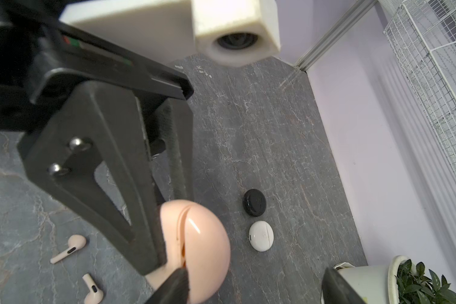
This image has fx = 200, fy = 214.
Prompt: tool tip to the pale pink earbud at column 76, row 241, distance please
Use centimeters. Digits only.
Response: 24.1

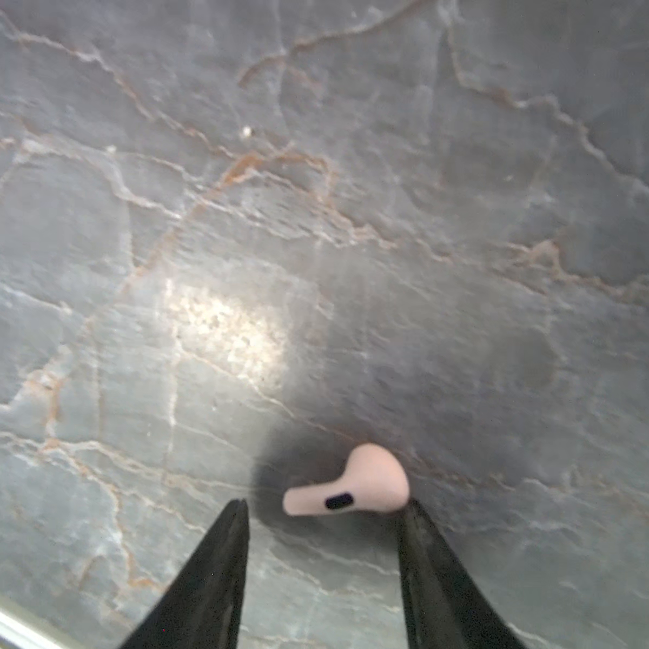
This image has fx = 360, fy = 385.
Prompt: tool tip to the pale pink earbud, distance please
Use centimeters. Digits only.
Response: 1.7

